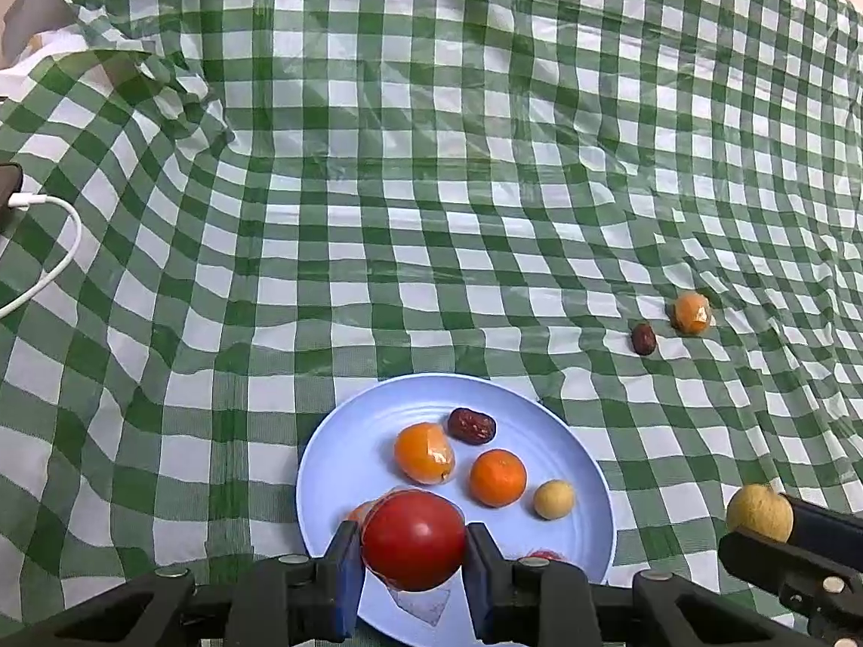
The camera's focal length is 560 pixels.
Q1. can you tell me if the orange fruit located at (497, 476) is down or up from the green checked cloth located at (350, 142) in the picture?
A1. Down.

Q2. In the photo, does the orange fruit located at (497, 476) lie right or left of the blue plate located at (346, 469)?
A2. Right.

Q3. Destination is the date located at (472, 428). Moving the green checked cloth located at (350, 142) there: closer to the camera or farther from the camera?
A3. Closer.

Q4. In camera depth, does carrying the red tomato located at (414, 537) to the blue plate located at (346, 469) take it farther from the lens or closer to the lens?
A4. Farther.

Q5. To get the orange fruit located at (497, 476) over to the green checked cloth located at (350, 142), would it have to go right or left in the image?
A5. Left.

